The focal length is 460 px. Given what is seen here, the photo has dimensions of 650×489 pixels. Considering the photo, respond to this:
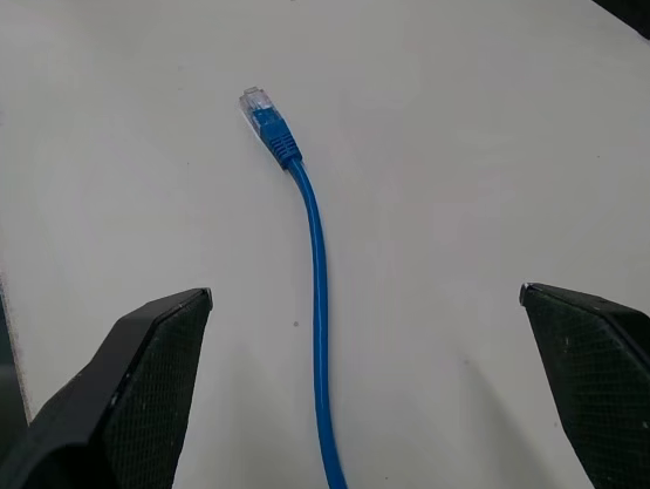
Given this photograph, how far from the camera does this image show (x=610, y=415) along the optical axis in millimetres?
71

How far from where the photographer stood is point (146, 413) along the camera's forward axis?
2.63 inches

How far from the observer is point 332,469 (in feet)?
0.423

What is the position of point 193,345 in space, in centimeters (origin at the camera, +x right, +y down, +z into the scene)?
(-2.6, 2.0, 9.1)

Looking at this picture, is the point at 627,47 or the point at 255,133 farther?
the point at 627,47

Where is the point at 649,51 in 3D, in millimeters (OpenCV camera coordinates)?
(184, -110, 263)

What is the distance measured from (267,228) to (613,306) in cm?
12.0

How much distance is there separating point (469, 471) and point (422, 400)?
2.4cm

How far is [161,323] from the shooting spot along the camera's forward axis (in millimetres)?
76

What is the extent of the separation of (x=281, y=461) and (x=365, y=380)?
0.036 metres

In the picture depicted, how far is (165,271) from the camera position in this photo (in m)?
0.161

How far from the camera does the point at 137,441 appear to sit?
6.3 centimetres

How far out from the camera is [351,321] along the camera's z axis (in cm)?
15.7

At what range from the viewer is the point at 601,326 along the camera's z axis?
0.243 ft

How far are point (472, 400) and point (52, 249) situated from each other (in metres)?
0.154

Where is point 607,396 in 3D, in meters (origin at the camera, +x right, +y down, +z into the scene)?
(0.045, 0.024, 0.072)

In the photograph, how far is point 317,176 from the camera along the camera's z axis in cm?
19.0

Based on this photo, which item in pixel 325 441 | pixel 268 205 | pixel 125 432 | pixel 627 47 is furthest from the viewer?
pixel 627 47

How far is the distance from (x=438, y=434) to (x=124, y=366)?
10.5cm

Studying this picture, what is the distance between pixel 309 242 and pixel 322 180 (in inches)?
1.21

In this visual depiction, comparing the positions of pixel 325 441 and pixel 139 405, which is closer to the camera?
pixel 139 405

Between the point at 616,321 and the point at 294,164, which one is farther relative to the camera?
the point at 294,164

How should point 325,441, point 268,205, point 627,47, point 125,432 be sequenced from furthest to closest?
1. point 627,47
2. point 268,205
3. point 325,441
4. point 125,432
